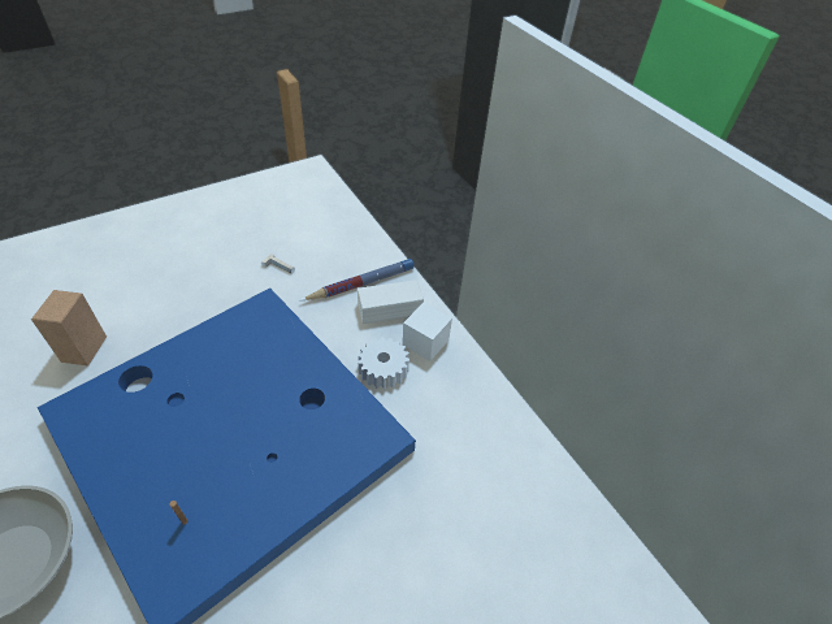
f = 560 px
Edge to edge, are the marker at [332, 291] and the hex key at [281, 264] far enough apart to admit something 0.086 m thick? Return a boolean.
false
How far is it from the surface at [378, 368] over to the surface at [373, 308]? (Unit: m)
0.067
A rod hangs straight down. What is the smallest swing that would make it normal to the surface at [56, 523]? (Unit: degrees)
41
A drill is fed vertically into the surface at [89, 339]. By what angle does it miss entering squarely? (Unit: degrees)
90
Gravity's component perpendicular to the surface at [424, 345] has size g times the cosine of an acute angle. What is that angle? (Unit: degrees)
90
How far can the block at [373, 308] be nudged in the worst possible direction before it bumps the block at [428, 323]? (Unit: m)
0.012
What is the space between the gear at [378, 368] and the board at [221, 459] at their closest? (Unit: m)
0.009
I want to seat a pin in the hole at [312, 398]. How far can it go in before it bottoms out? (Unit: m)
0.015
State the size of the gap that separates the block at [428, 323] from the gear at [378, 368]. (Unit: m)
0.009
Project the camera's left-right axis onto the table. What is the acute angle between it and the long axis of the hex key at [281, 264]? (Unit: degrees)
32
